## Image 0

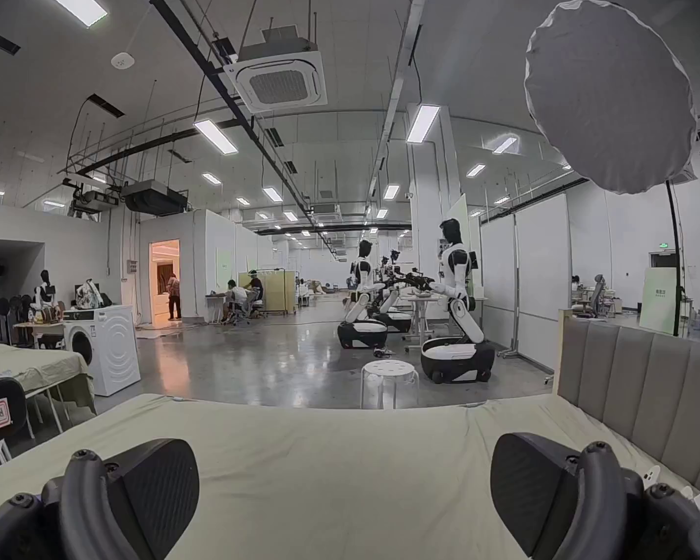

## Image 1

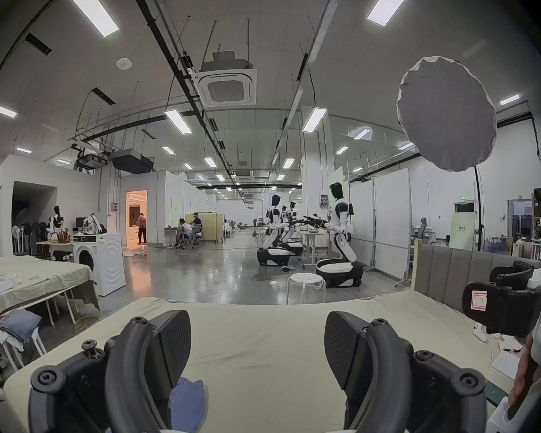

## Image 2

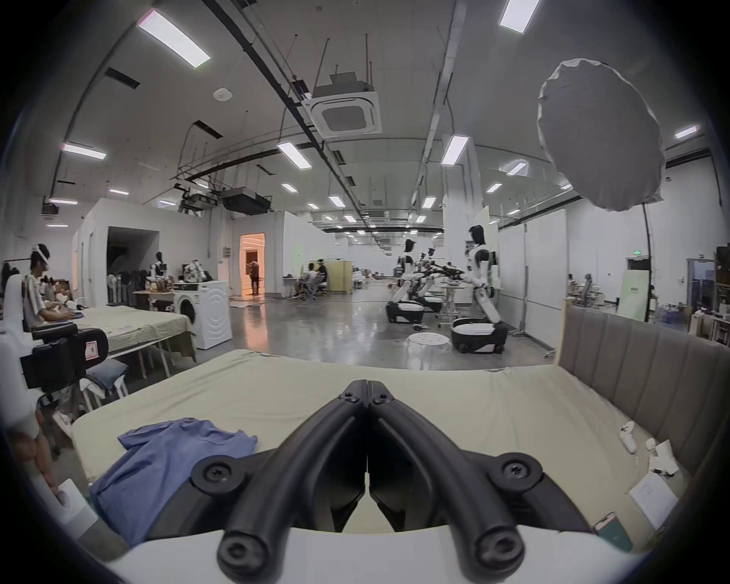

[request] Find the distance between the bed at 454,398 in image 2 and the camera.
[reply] Roughly 0.76m
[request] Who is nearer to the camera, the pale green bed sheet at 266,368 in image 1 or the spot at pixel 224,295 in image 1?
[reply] The pale green bed sheet at 266,368 in image 1
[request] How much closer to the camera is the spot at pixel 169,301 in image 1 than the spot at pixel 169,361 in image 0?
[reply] 2.29m
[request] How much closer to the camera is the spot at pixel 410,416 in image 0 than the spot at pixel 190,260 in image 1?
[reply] 3.55m
